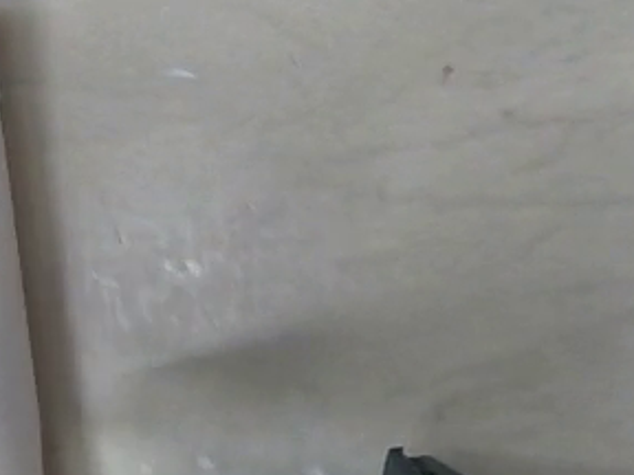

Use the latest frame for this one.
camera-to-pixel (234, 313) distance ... 16.8 centimeters.
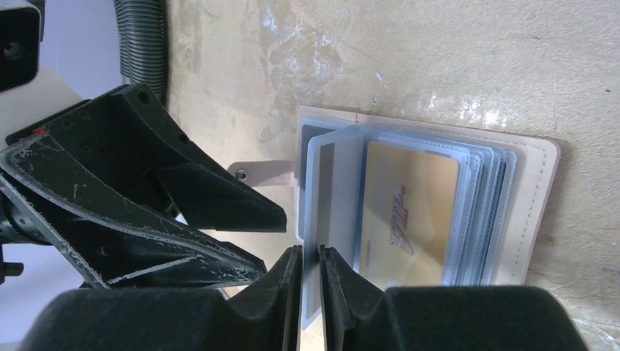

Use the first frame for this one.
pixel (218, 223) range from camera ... 16.7 centimeters.
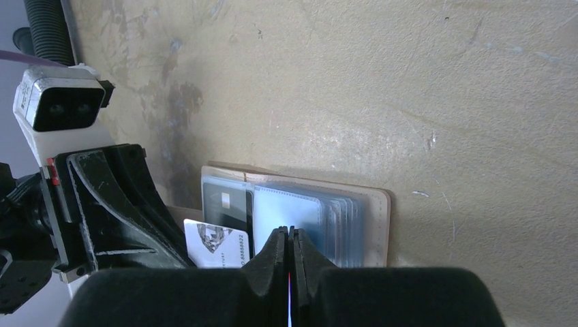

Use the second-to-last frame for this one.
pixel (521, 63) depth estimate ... 12.2 centimeters.
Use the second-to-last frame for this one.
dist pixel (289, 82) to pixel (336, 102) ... 5.4 centimeters.
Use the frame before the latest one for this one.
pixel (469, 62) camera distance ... 13.7 centimeters.
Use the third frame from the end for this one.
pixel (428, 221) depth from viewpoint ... 15.8 centimeters.
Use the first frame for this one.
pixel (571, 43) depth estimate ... 15.1 centimeters.
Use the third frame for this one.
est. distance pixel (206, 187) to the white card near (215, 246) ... 4.8 centimeters.
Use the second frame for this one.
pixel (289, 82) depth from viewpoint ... 23.9 centimeters.
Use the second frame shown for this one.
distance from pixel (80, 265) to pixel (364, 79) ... 17.8 centimeters.
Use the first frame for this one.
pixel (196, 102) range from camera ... 16.6 centimeters.
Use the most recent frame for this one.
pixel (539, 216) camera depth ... 10.4 centimeters.
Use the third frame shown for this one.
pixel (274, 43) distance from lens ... 17.9 centimeters.
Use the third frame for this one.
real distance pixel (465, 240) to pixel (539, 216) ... 2.7 centimeters.
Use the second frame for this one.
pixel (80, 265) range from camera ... 15.4 centimeters.
